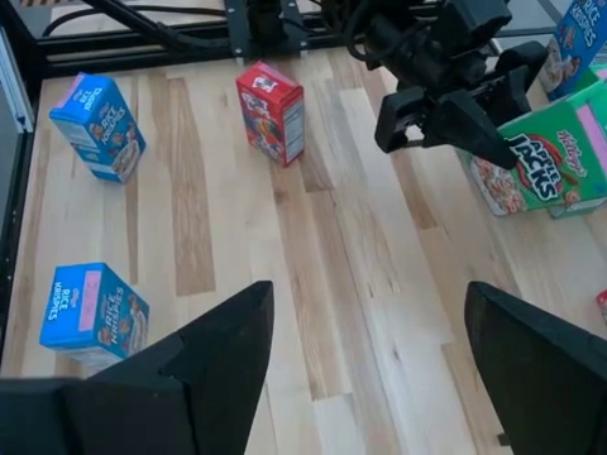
If the robot grabbed at the view's centre and missed the blue box @ (605, 27), which way should the next attempt move, right or left? Format: JSON
=> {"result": "right"}
Of the two upright gridlines in a rule-of-thirds overlay, which one, left or right, is more distant from the blue box @ (605, 27)? Format: JSON
=> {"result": "left"}
